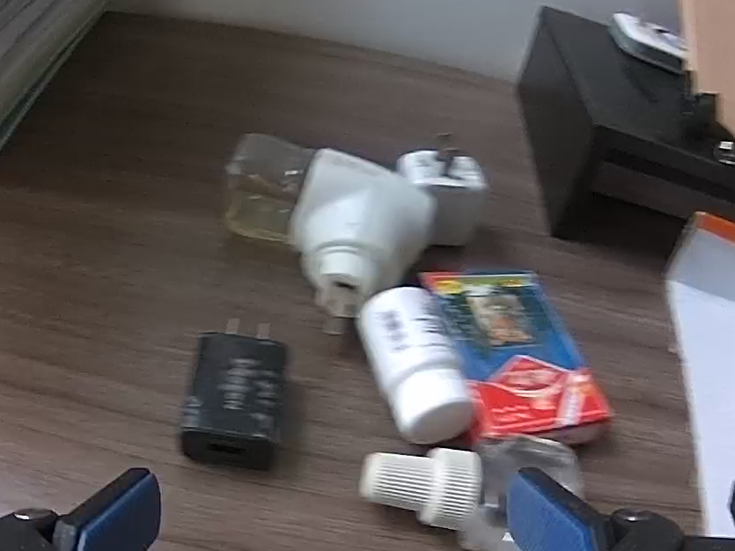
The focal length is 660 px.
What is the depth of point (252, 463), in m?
0.23
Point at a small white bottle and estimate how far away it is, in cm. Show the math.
Location: (415, 360)
Endpoints: (378, 381), (454, 349)
Size in the image = sqrt((454 - 378)^2 + (381 - 349)^2) = 82 px
Real size ≈ 3.1 cm
Distance = focal length * real size / size in the image = 660 * 3.1 / 82 = 25.0 cm
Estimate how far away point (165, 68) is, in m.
0.42
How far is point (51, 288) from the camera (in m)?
0.27
